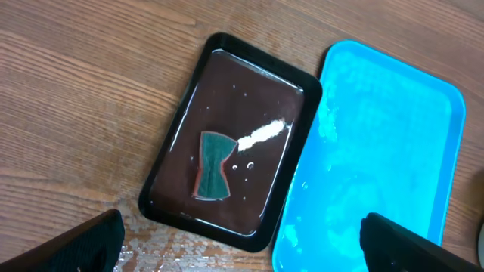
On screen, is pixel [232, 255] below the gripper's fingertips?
yes
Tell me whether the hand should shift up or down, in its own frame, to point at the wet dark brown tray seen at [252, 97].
down
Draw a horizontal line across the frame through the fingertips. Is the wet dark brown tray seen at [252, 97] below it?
no
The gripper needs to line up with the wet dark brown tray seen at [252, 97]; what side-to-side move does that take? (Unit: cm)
right: 1.6 cm
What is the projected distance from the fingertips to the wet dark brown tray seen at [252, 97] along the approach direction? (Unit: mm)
300 mm
